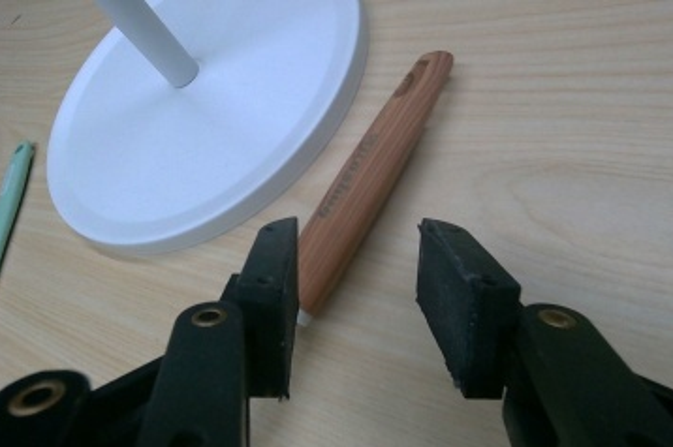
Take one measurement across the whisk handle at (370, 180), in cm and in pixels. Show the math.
Physical span ≈ 2.0 cm
Edge pixels: (344, 164), (391, 193)
Span in the image = √((391 - 344)² + (193 - 164)²) = 55 px
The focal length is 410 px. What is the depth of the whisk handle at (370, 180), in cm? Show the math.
Distance from the camera = focal length · physical span / span in the image = 410 · 2.0 / 55 = 14.9 cm
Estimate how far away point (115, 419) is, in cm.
6.2
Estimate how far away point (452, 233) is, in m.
0.091
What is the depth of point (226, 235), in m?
0.186
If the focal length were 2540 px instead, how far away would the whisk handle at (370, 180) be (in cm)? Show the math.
Distance from the camera = focal length · physical span / span in the image = 2540 · 2.0 / 55 = 92.4 cm
